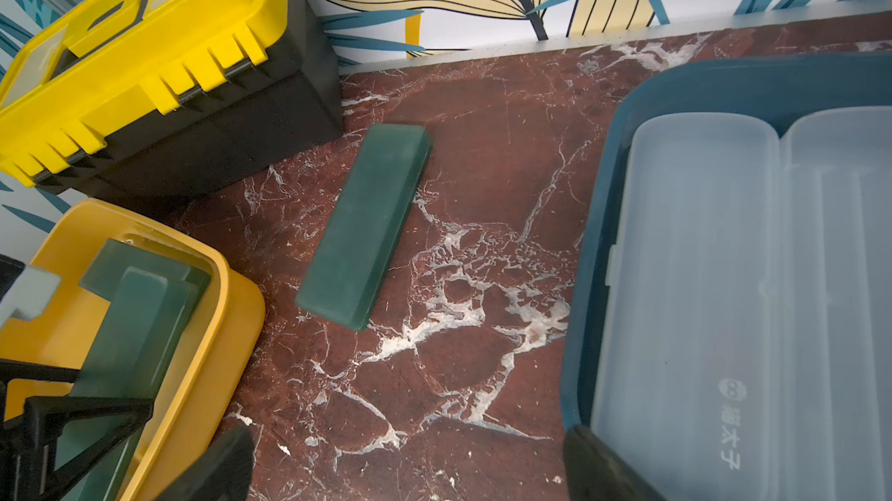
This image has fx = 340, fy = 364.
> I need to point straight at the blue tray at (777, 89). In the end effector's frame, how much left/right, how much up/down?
221 millimeters right and 78 millimeters up.
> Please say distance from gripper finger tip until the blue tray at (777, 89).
283 millimeters.
